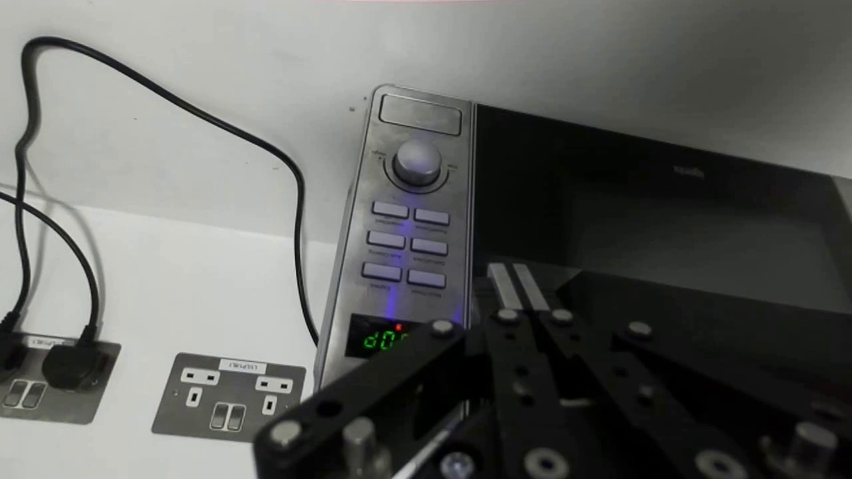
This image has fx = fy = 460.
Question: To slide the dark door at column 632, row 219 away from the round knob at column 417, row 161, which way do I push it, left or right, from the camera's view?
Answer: right

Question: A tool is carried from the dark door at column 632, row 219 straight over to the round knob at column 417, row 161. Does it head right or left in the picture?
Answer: left

